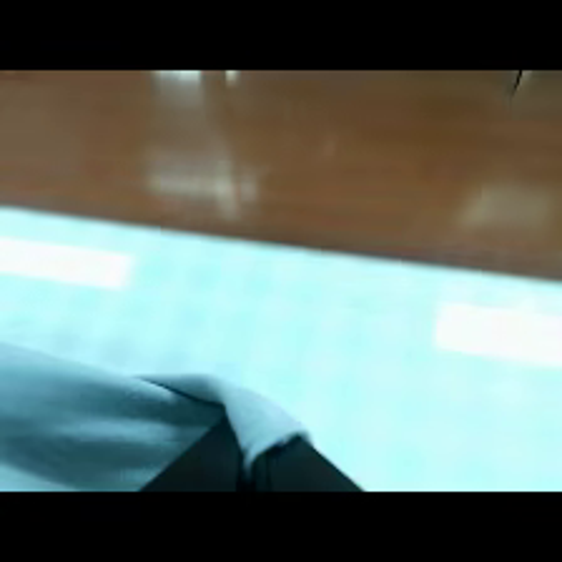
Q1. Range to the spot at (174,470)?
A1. 14.3 centimeters

